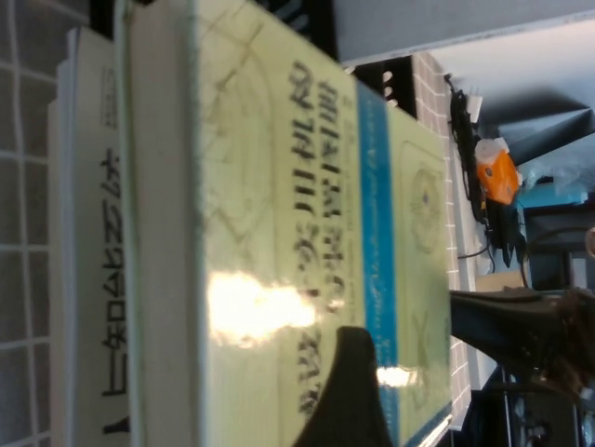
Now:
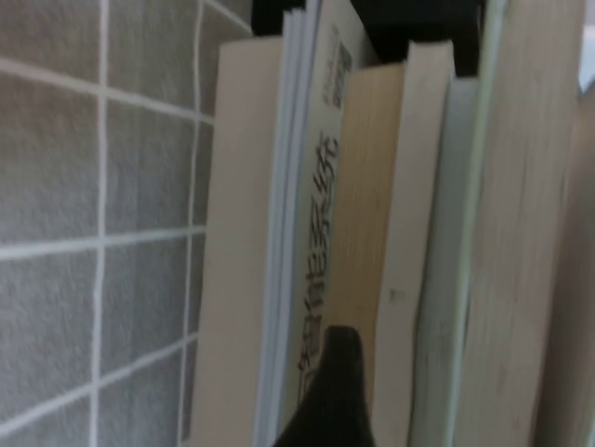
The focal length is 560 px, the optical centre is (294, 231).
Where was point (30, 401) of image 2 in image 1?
out of view
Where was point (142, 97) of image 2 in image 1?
out of view
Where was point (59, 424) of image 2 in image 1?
out of view
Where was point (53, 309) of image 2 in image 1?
out of view
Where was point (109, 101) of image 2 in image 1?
out of view
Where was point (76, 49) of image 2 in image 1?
out of view
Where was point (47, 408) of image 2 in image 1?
out of view
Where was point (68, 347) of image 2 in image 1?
out of view
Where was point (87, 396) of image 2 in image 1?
out of view
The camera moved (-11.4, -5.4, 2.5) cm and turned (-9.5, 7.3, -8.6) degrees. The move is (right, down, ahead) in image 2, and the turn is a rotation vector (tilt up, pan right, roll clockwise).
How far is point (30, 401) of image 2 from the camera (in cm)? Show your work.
In image 1: out of view, so can't triangulate
Estimated depth ≈ 14.9 cm
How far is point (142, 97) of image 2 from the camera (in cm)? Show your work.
In image 1: out of view, so can't triangulate
Estimated depth ≈ 18.5 cm
